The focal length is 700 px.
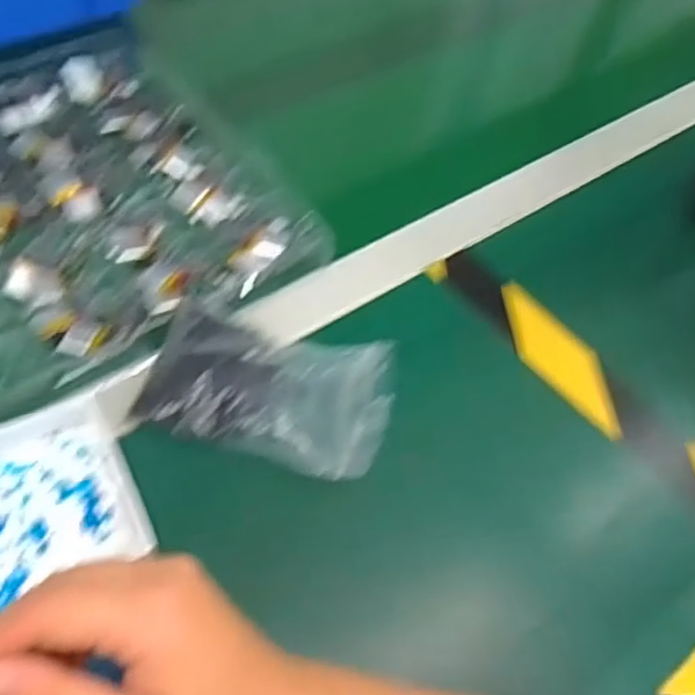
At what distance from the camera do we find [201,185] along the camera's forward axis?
539 mm

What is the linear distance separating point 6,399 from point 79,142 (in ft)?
0.794

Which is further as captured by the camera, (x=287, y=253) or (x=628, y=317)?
(x=628, y=317)

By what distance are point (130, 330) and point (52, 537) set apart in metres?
0.145

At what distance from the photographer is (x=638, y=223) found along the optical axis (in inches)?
23.49

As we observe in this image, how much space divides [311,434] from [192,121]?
318mm

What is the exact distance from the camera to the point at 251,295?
45.9 cm

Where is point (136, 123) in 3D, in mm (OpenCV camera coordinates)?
(-173, -176, 565)

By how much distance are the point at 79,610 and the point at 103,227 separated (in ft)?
1.088

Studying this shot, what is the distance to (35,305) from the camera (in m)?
0.439

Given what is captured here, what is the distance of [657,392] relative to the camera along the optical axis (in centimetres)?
58.5

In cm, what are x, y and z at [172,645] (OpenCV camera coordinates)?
(-5.9, 10.0, 21.9)

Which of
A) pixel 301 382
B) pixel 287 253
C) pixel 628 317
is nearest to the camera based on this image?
pixel 301 382

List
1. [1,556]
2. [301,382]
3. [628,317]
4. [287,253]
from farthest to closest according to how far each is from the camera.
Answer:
[628,317], [287,253], [301,382], [1,556]

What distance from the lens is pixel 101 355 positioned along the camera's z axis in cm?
42.5

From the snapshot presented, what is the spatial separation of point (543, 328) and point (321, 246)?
0.163 m

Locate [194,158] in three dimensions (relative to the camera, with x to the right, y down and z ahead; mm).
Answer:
(-121, -141, 542)

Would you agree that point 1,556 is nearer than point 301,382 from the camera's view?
Yes

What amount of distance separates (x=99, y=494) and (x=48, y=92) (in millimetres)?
373

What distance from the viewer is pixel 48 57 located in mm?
597

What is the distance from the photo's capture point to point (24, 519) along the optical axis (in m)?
0.350

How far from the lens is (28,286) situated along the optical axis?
17.61 inches

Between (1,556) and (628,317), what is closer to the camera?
(1,556)
